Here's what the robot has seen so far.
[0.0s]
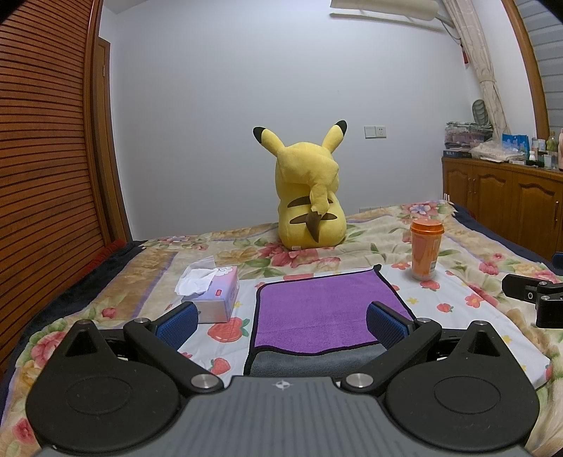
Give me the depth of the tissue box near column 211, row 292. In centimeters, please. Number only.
48.4
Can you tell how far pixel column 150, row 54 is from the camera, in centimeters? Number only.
140.6
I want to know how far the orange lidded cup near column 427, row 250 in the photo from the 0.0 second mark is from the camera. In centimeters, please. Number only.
51.6
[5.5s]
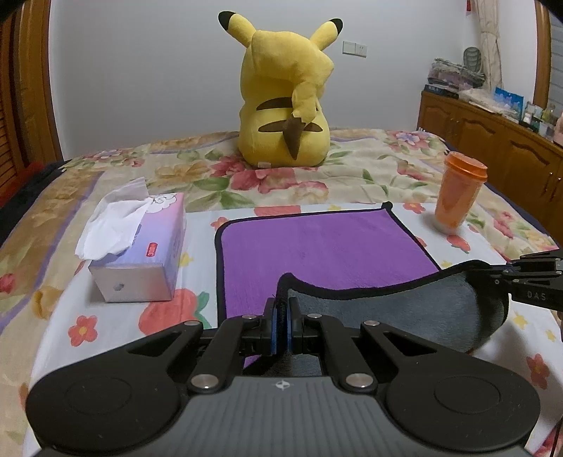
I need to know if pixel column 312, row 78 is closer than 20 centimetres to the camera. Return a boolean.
false
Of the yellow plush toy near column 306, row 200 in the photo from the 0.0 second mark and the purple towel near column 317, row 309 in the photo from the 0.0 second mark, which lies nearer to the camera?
purple towel
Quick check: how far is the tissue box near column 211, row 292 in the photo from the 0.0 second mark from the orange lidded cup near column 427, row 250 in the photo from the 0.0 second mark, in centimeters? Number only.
46.0
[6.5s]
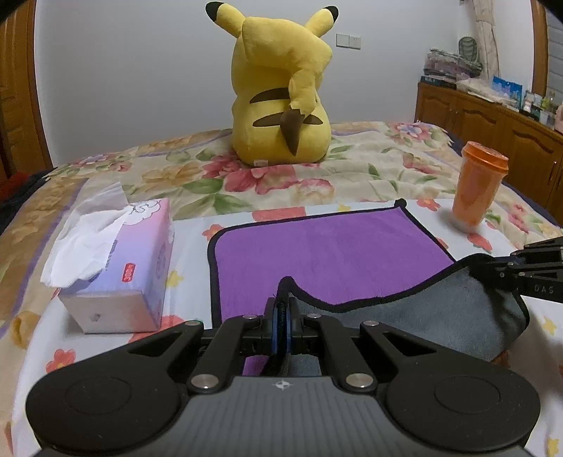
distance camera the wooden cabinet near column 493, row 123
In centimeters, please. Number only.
96.5
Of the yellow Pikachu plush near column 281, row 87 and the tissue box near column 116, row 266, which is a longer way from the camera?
yellow Pikachu plush
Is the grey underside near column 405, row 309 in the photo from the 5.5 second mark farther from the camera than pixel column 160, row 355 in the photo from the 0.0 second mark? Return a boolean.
true
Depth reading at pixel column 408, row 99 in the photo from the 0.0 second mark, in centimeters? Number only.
161.0
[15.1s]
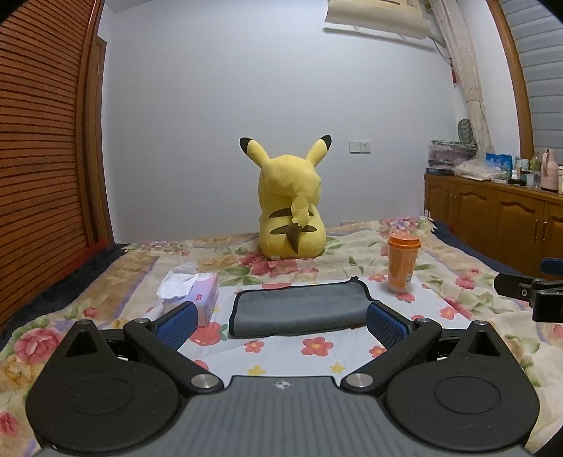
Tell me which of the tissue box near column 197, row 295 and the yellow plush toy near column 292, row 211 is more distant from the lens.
yellow plush toy
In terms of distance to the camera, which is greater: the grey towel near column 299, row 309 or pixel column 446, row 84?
pixel column 446, row 84
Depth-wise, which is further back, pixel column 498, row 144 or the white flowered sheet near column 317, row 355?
pixel column 498, row 144
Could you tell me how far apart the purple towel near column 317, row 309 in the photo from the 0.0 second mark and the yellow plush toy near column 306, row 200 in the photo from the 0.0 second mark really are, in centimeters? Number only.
43.2
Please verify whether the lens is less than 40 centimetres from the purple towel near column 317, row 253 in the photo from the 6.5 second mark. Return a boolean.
true
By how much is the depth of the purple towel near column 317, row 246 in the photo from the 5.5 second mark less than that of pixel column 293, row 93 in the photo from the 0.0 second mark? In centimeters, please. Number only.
125.7
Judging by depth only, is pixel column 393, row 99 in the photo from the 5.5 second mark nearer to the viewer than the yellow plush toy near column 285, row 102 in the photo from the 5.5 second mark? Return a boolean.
false
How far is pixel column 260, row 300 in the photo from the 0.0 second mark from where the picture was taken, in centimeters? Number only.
54.9
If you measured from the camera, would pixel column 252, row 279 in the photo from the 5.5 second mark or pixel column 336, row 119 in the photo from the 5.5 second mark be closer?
pixel column 252, row 279 in the photo from the 5.5 second mark
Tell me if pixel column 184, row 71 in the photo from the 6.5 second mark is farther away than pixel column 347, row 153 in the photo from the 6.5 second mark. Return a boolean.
true
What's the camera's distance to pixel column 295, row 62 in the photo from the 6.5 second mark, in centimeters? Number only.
41.9
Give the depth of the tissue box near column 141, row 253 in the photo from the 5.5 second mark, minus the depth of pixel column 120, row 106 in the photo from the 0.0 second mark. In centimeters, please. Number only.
-129.0
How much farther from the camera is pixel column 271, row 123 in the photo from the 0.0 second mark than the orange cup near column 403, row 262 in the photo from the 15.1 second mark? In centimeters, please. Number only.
111.2
